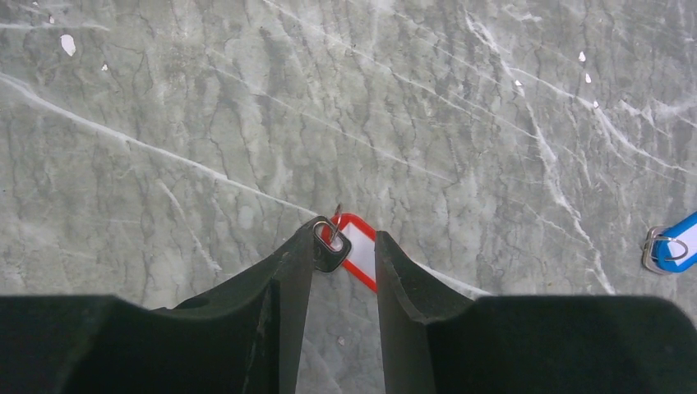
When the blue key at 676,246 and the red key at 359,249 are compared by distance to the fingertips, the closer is the red key.
